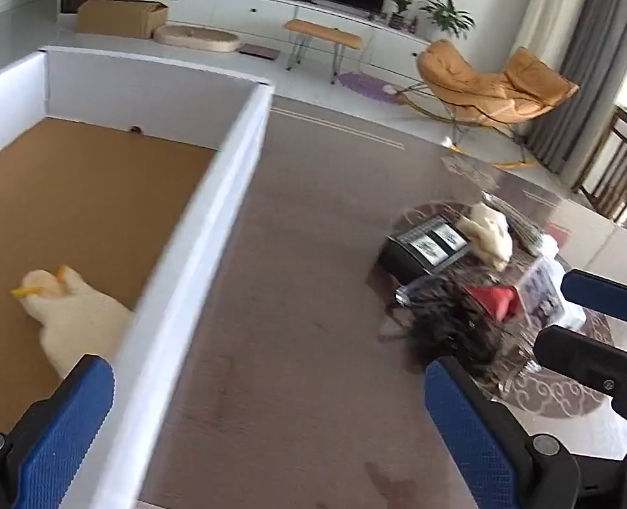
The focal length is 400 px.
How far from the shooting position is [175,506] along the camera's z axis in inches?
7.36

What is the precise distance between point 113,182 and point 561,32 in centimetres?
306.2

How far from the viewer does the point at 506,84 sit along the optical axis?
2074mm

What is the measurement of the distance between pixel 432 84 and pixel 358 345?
1935mm

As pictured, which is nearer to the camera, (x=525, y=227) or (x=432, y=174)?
(x=525, y=227)

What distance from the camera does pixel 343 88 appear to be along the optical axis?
2.337 metres

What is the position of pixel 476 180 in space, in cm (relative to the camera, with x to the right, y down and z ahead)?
(27.3, -12.0, 61.8)

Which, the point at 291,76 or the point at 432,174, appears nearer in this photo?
the point at 432,174

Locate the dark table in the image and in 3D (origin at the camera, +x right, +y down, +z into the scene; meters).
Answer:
[308,318], at (-0.004, 0.052, 0.320)

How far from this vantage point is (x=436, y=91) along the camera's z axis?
1.879 m

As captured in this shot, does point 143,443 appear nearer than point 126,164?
Yes

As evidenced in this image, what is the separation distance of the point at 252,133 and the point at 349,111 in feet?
6.187

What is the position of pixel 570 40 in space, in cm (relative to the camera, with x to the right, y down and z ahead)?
(192.3, -151.3, 213.9)

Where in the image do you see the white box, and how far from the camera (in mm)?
(205,215), 218 mm

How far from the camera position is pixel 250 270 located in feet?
1.111

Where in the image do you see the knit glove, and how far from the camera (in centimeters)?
(79, 318), 23.1 centimeters

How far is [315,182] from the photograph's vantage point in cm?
47.1

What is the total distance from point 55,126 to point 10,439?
0.477 meters

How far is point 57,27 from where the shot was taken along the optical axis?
7.684 ft

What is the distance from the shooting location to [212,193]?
0.764ft
